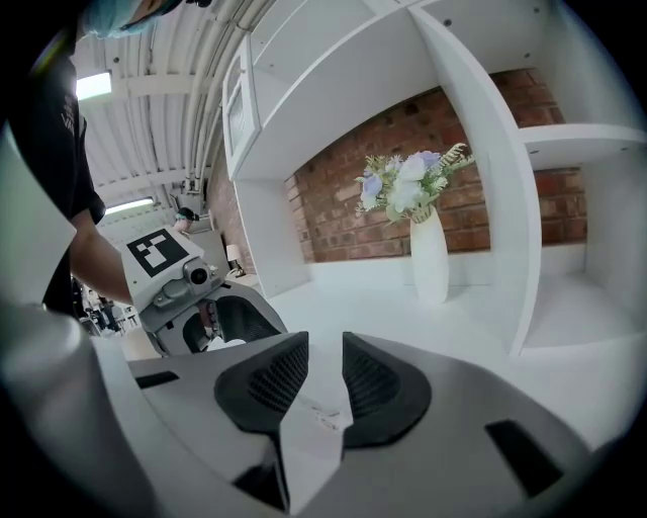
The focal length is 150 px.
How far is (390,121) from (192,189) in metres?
3.780

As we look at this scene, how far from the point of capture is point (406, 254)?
47.0cm

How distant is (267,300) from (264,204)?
0.407 meters

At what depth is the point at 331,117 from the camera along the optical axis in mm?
331

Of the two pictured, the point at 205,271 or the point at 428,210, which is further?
the point at 428,210

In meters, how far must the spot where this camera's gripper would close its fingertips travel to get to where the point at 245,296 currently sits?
0.105

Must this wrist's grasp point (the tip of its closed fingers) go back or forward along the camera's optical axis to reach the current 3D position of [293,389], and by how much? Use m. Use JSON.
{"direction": "back", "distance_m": 0.022}

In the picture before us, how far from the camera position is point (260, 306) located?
16.4 cm

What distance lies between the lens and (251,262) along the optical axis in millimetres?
1578

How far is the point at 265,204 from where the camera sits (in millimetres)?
617

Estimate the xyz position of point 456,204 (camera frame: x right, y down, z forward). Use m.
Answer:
(0.359, -0.147, 0.331)

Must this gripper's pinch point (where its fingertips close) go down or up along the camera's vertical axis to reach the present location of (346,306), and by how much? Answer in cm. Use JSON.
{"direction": "down", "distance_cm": 7.7}

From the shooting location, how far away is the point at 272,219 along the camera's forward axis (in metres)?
0.639

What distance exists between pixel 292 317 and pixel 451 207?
54.3cm

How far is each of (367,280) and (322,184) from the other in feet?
1.455

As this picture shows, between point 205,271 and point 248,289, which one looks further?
point 248,289

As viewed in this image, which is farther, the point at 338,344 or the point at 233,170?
the point at 233,170

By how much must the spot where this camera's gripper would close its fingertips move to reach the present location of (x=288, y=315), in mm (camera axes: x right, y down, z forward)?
(-101, 114, 319)

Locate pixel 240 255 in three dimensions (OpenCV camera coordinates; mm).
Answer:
(-1045, -34, 1728)

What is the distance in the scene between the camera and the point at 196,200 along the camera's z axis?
2645 millimetres

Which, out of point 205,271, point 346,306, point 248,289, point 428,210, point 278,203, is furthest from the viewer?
point 278,203

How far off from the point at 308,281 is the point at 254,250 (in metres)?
0.294

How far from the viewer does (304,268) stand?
745mm

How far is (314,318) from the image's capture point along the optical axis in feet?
1.235

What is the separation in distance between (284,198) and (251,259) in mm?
1100

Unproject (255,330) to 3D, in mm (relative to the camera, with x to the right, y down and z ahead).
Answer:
(-85, 87, 165)

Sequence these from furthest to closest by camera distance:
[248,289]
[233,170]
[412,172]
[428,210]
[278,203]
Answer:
[278,203]
[233,170]
[428,210]
[412,172]
[248,289]
